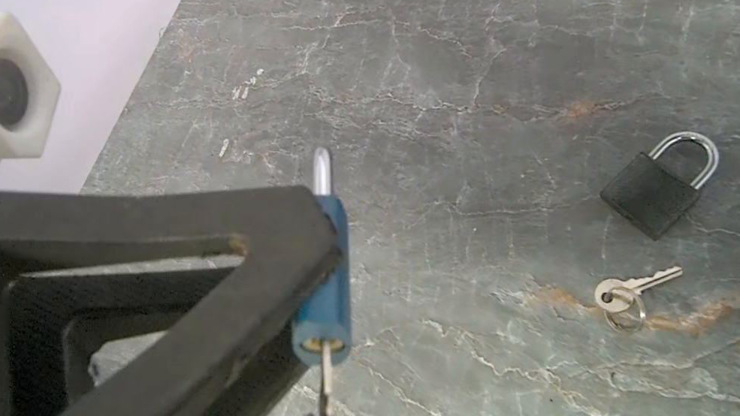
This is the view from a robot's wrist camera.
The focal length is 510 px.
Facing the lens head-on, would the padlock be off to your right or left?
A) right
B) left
B) left
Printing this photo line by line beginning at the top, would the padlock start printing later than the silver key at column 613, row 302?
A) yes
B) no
B) no
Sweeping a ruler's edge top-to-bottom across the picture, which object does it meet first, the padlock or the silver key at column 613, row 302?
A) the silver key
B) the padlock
B) the padlock
